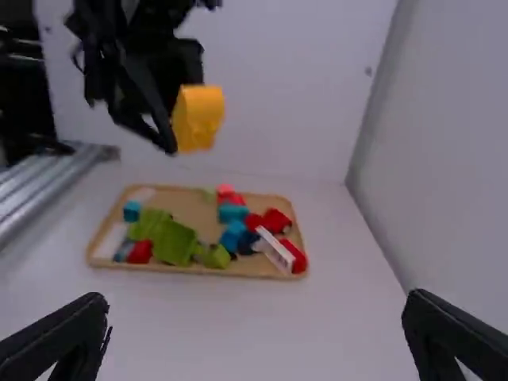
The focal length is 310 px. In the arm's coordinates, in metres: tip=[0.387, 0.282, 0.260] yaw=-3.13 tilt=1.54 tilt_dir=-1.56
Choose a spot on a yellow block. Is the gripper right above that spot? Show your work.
Yellow block: pixel (198, 111)
Spot straight below the gripper: below the picture
Offset right in the picture ≈ -0.042 m
Offset up in the picture ≈ 0.144 m
Picture right, in the arm's axes = (cos(yaw), sin(yaw)) = (cos(-3.13), sin(-3.13)) = (-1.000, -0.012)
Picture up, in the arm's axes = (-sin(yaw), cos(yaw)) = (0.012, -1.000)
Move = offset right × picture right + offset up × picture up = -0.042 × (-1.000, -0.012) + 0.144 × (0.012, -1.000) = (0.044, -0.143) m
Goal = tip + move = (0.387, 0.282) + (0.044, -0.143) = (0.431, 0.139) m
Length of the move = √(0.044² + (-0.143)²) = 0.150 m
Lined up (within 0.02 m)? 0.150 ≥ 0.02, so no
